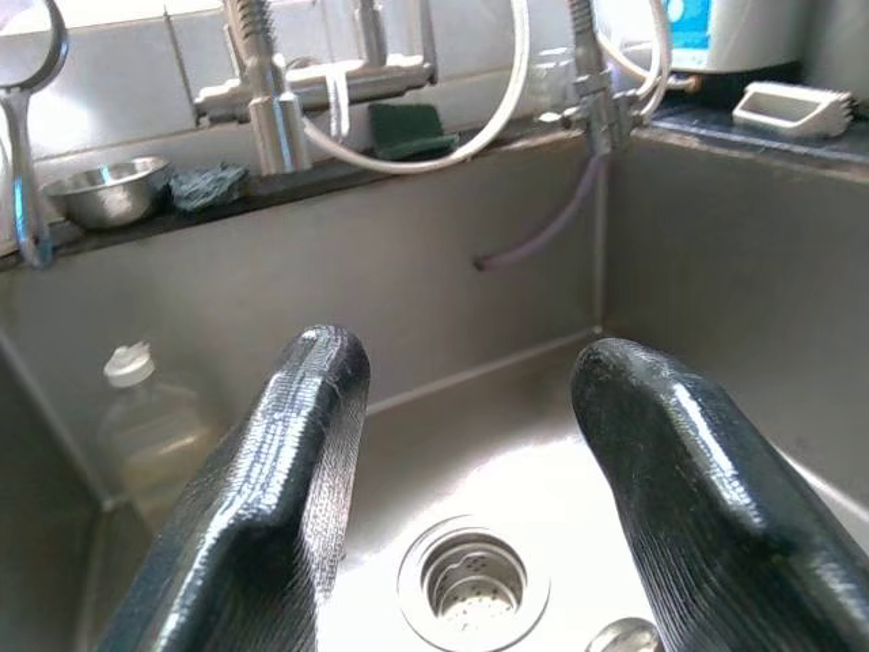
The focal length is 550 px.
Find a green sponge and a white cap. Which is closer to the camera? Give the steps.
Green sponge: at (405, 129), depth ≈ 47.2 cm
White cap: at (128, 367), depth ≈ 35.9 cm
Comparison: 35.9 < 47.2
Closer to the camera: white cap
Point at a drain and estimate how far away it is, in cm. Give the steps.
Pixel: (471, 590)
Endpoints: (408, 554), (533, 626)
Apparent size = sqrt((533 - 408)^2 + (626 - 554)^2) = 144 px
Actual size ≈ 10.5 cm
Distance = focal length * actual size / apparent size = 550 * 10.5 / 144 = 40.1 cm
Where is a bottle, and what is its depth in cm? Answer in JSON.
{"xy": [158, 433], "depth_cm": 38.4}
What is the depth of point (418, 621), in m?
0.373
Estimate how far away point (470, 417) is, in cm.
53.3
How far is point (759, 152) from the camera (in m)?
0.373
